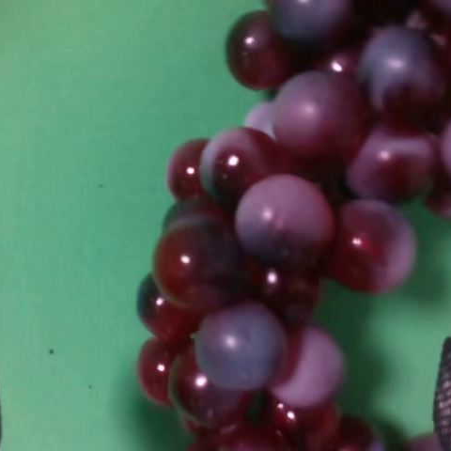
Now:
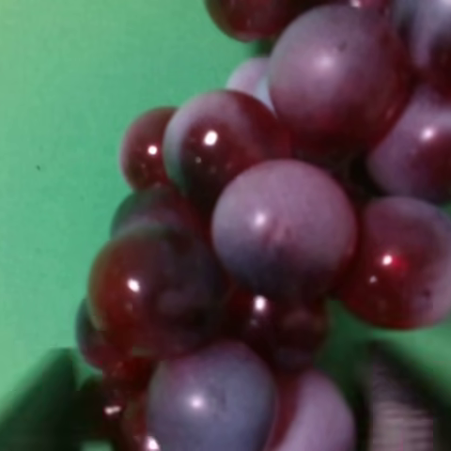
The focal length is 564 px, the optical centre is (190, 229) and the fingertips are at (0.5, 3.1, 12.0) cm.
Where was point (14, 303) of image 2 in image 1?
[82, 290]
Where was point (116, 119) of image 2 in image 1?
[161, 150]
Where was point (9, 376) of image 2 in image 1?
[78, 347]
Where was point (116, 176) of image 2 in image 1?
[163, 191]
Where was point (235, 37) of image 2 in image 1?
[249, 87]
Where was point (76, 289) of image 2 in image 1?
[130, 280]
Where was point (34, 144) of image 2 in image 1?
[96, 168]
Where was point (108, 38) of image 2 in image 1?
[154, 89]
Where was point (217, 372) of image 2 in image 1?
[243, 319]
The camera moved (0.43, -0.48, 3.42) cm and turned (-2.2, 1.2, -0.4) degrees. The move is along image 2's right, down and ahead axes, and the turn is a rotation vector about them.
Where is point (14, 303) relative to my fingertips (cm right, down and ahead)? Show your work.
Match in image 1: (82, 290)
Lens distortion: small
Without the rotation = (82, 290) rotated by (2.2, -1.2, 0.4) degrees = (70, 268)
Parallax in x = 70 - 14 = 56 px
Pixels from centre = 70 - 190 = -120 px
Depth = (focal length × move right - pixels from centre × move ahead) / parallax = (564 × 0.43 - (-120) × 3.42) / 56 = (242.52 - (-410.4)) / 56 = 652.92 / 56 = 11.7 cm
Right of the camera = (x - centre x) × depth / focal length = (14 - 190) × 11.7 / 564 = -3.7 cm
Down from the camera = (y - centre y) × depth / focal length = (303 - 229) × 11.7 / 564 = 1.5 cm
From the fingertips = (right, down, depth) - fingertips = (-3.7, 1.5, 11.7) - (0.5, 3.1, 12.0) = (-4.2, -1.6, -0.3) cm
Would closing now pinch that exact spot? maybe
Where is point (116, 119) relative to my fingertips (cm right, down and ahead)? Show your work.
Match in image 1: (161, 150)
Lens distortion: small
Without the rotation = (161, 150) rotated by (2.2, -1.2, 0.4) degrees = (150, 127)
Parallax in x = 150 - 116 = 34 px
Pixels from centre = 150 - 190 = -40 px
Depth = (focal length × move right - pixels from centre × move ahead) / parallax = (564 × 0.43 - (-40) × 3.42) / 34 = (242.52 - (-136.8)) / 34 = 379.32 / 34 = 11.2 cm
Right of the camera = (x - centre x) × depth / focal length = (116 - 190) × 11.2 / 564 = -1.5 cm
Down from the camera = (y - centre y) × depth / focal length = (119 - 229) × 11.2 / 564 = -2.2 cm
From the fingertips = (right, down, depth) - fingertips = (-1.5, -2.2, 11.2) - (0.5, 3.1, 12.0) = (-2.0, -5.3, -0.8) cm
Would closing now pinch that exact spot? no
